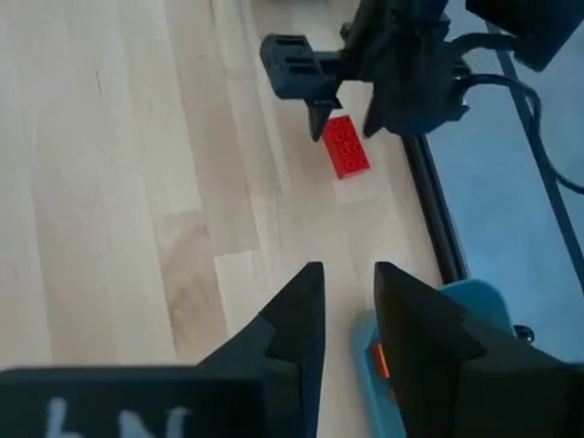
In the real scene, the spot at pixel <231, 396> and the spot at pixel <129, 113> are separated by forty centimetres, point to point.
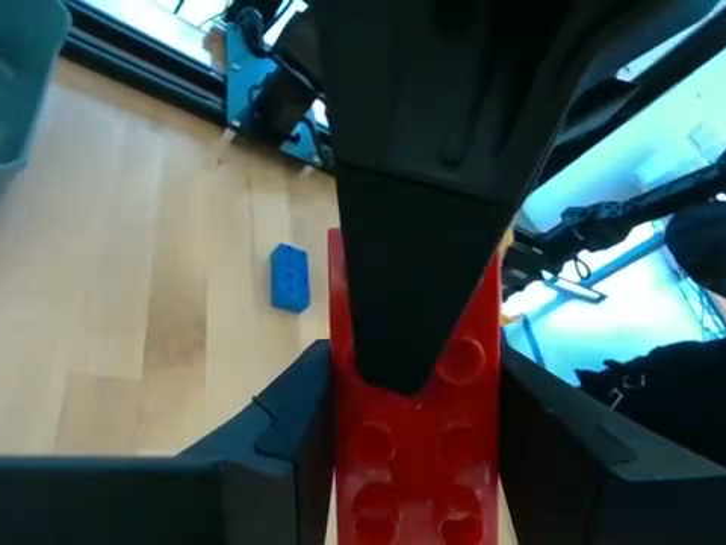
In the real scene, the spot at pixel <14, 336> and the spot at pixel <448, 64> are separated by thirty-five centimetres, point to point.
